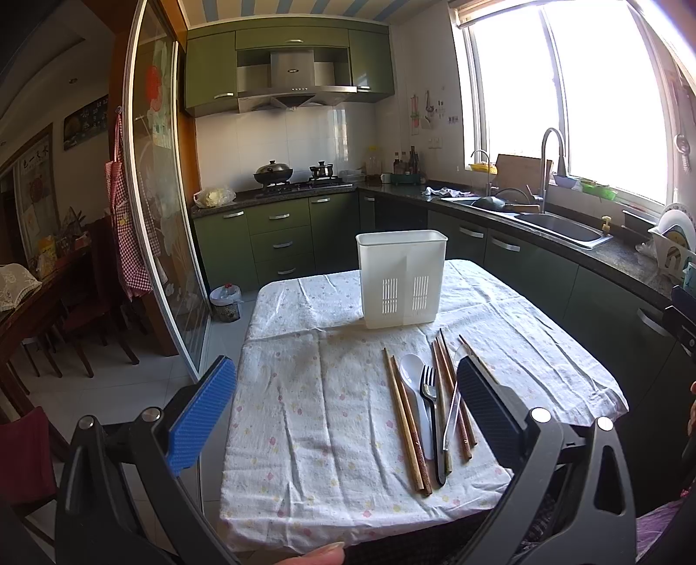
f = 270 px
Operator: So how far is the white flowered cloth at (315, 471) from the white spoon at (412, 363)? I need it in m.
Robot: 0.208 m
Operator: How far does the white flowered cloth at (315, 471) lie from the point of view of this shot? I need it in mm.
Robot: 233 mm
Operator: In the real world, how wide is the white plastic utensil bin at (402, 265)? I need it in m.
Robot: 0.137 m
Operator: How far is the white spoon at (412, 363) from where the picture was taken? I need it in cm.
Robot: 37.3 cm
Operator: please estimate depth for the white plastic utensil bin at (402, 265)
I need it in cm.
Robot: 41.2 cm
